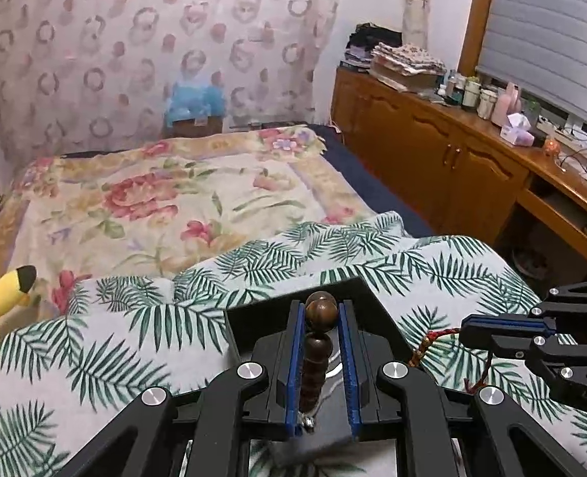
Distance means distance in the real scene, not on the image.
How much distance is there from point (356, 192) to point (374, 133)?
0.92 meters

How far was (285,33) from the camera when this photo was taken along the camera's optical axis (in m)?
1.68

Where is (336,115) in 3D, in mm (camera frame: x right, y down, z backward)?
(301, -888, -2140)

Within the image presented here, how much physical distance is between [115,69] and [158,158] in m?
0.89

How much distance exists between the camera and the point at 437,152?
54.20 inches

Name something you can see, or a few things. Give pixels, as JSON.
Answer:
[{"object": "red cord bracelet", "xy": [430, 335]}]

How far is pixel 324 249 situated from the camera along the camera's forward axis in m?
0.70

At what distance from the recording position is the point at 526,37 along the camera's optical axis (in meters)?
1.07

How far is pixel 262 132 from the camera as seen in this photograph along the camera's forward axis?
137.0 cm

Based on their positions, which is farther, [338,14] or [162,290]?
[338,14]

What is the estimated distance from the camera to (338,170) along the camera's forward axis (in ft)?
3.92

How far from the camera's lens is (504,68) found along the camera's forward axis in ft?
4.21

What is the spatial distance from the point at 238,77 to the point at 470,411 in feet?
6.75

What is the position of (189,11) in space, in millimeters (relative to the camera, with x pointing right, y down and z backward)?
(-640, -1306, -1404)

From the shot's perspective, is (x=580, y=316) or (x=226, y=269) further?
(x=226, y=269)

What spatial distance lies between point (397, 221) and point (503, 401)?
846mm

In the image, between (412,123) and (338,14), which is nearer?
(412,123)

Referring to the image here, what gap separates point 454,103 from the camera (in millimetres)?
1472
